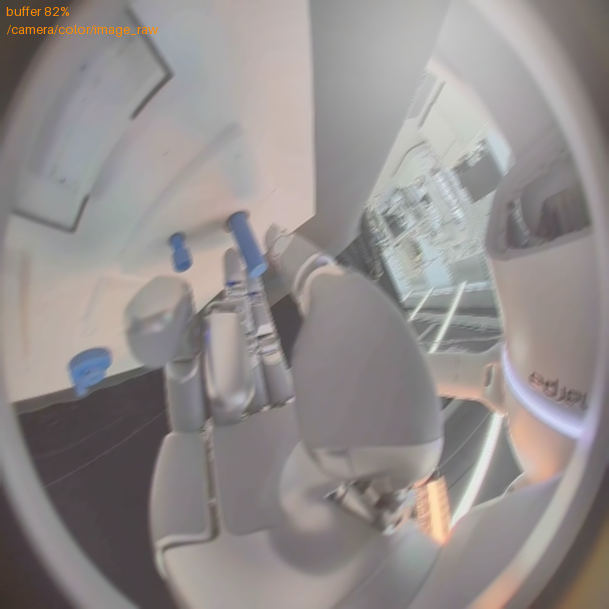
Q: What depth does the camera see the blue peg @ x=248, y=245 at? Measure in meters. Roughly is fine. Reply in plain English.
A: 0.12 m from the camera.
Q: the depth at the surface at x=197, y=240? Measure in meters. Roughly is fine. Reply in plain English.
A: I'd estimate 0.12 m.
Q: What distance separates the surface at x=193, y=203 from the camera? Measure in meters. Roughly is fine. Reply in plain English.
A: 0.09 m from the camera.
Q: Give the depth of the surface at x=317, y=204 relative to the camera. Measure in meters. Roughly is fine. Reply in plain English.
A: Its depth is about 0.21 m.
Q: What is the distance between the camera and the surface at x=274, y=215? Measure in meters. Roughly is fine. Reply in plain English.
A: It's roughly 0.17 m from the lens.
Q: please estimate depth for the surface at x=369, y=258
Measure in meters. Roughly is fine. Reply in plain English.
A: Estimated at 0.62 m.
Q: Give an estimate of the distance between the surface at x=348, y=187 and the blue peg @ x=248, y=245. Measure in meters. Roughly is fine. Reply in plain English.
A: 0.18 m or so.
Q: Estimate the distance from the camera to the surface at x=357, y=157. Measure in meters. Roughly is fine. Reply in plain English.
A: 0.17 m.
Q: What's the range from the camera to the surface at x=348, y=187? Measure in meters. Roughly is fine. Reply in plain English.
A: 0.22 m from the camera.
